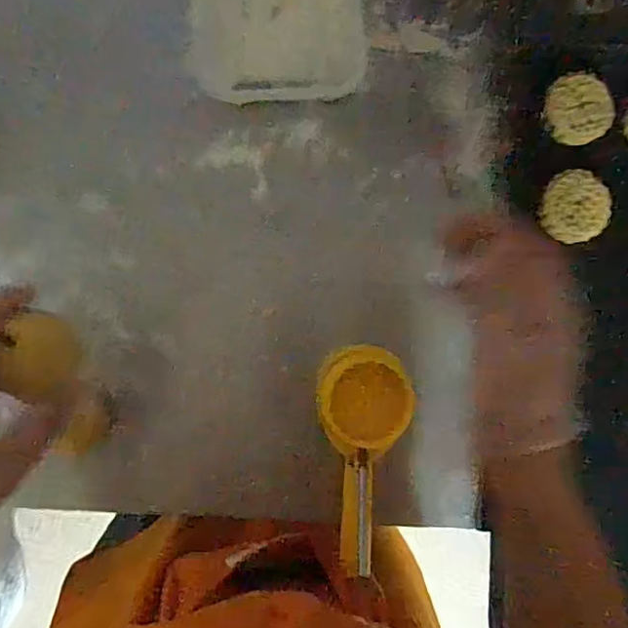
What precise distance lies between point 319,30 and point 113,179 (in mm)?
254

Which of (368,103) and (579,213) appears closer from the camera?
(579,213)

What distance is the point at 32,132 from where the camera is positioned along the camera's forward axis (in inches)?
22.17

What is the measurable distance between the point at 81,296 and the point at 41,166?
0.434ft

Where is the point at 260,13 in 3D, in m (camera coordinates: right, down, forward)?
(-0.051, -0.294, 0.558)

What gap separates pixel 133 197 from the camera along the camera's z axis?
58.3 centimetres

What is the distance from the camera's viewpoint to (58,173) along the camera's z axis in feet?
1.870

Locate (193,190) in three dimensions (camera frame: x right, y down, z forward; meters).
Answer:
(-0.123, -0.127, 0.592)

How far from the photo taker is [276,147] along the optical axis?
60.0 cm

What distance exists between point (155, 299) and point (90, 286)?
6.2 centimetres

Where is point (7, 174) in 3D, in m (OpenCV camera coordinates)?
(-0.290, -0.134, 0.560)

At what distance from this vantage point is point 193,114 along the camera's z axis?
580 mm

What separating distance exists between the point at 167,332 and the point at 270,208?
0.168 m

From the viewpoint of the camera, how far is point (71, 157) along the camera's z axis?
57.0cm

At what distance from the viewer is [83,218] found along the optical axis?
57.4 centimetres

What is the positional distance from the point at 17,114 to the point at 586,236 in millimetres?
557

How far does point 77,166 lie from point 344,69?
0.285 metres

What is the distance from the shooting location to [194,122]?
583mm

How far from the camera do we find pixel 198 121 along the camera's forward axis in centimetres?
58.2

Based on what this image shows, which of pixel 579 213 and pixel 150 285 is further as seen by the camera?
pixel 150 285
